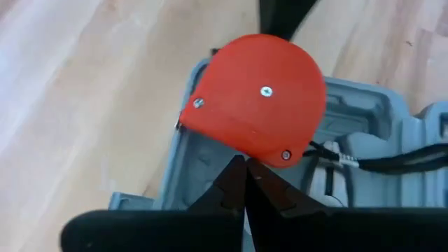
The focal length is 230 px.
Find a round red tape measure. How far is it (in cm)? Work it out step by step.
Pixel: (255, 98)
Edge pixels: (204, 69), (319, 122)
Apparent size = √((319 − 204)² + (122 − 69)²) = 127 px
Physical size ≈ 5.9 cm
Distance = focal length × physical size / apparent size = 230 × 5.9 / 127 = 10.7 cm
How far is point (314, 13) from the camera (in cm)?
16.8
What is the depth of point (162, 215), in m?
0.03
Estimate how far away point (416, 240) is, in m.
0.04
